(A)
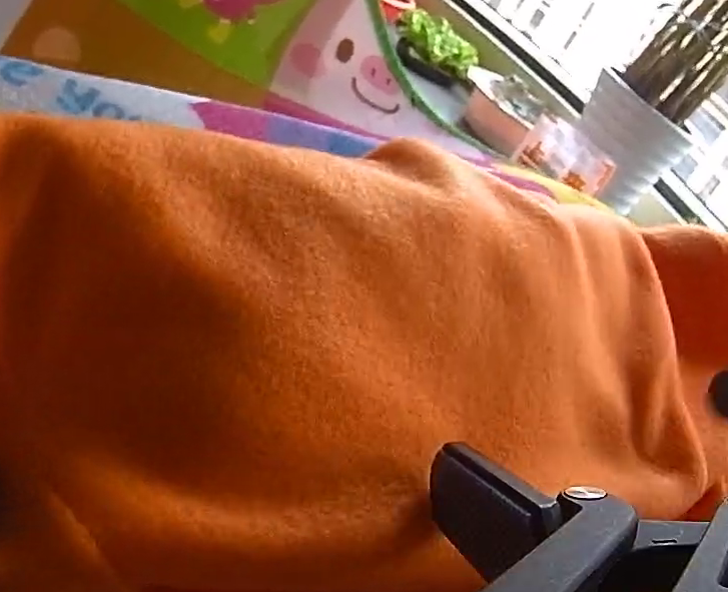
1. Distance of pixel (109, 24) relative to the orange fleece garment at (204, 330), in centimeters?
39.2 cm.
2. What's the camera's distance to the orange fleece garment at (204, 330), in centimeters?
12.9 cm.
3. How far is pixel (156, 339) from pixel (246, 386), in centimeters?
1.7 cm.
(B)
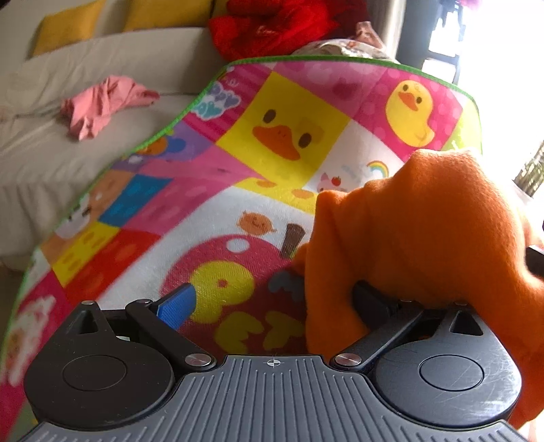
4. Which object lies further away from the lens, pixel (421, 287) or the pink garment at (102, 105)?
The pink garment at (102, 105).
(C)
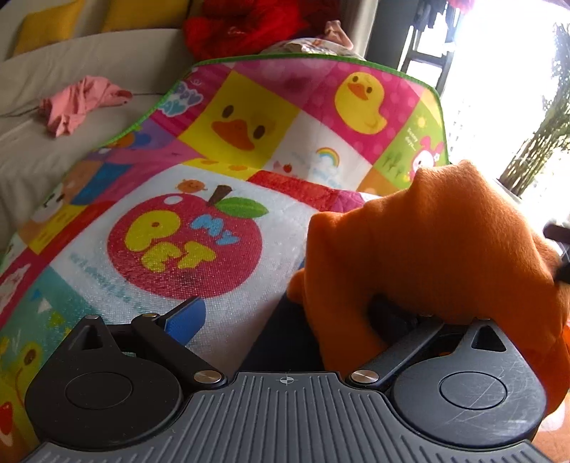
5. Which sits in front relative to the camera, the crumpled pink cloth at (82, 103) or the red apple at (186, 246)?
The red apple.
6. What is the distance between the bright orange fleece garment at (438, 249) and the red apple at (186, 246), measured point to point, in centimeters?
18.1 cm.
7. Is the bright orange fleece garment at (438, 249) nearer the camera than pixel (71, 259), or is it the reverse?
The bright orange fleece garment at (438, 249).
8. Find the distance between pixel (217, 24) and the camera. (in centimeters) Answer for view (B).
82.5 cm.
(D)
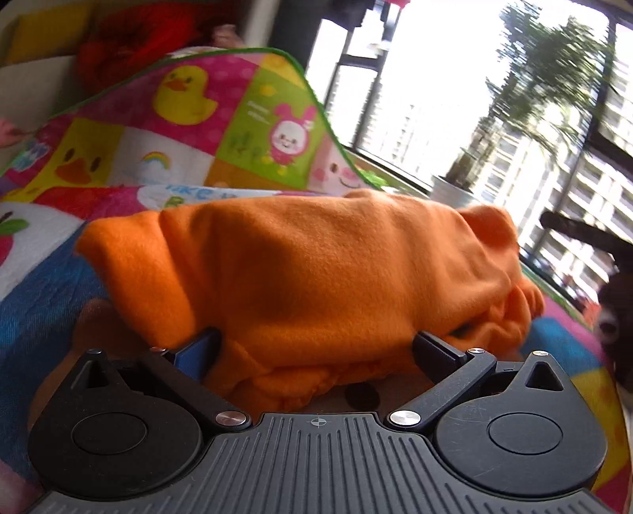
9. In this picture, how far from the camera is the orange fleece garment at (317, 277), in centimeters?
12.8 cm.
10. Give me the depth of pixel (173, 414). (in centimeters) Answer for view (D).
6.3 cm.
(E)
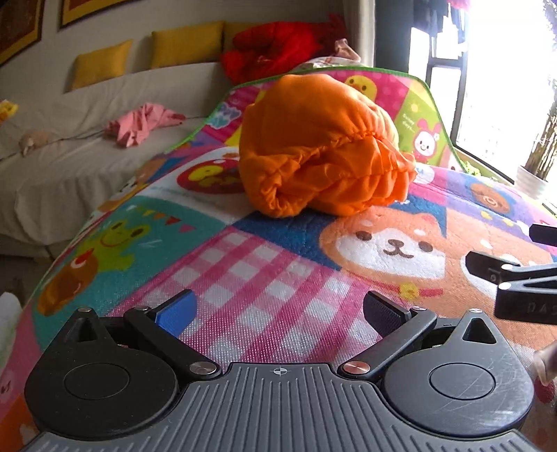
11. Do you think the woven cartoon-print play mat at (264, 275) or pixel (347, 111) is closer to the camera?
The woven cartoon-print play mat at (264, 275).
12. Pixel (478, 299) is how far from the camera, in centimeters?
18.4 cm.
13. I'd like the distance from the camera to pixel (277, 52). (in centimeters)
102.6 cm.
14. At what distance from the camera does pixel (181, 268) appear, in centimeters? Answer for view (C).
19.6 cm.
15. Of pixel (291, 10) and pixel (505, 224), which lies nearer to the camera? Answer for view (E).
Pixel (505, 224).
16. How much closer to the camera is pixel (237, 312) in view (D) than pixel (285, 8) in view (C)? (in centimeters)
61.8 cm.
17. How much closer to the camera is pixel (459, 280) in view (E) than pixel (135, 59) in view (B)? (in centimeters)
62.8 cm.
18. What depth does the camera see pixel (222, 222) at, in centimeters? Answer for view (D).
13.0 cm.
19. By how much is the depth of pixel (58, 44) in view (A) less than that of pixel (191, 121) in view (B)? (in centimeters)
8.5 cm.
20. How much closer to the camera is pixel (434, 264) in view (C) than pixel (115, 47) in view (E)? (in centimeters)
102.7 cm.
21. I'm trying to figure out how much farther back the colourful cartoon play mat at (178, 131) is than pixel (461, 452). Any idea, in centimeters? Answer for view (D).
37.4 cm.
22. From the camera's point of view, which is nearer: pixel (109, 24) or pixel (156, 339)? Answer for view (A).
Pixel (156, 339).
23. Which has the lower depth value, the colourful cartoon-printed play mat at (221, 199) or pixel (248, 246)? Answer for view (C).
Pixel (248, 246).
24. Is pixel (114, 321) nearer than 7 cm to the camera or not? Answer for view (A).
No.
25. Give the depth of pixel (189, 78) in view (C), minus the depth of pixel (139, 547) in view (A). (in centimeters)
43.7 cm.
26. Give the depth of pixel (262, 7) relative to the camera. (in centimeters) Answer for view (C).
73.5 cm.
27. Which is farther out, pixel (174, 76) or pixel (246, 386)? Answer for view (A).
Pixel (174, 76).
